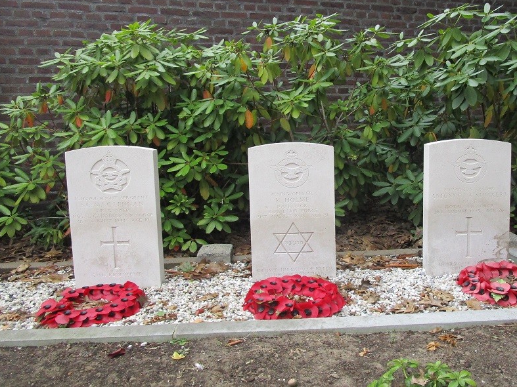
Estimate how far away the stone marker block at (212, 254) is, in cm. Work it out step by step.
Edges: (197, 252), (232, 253)
Physical size ~ 31.5 cm
Apparent size = sqrt((232 - 197)**2 + (253 - 252)**2) = 35 px
Focal length ~ 430 px
Distance = focal length * physical size / apparent size = 430 * 31.5 / 35 = 387.0 cm
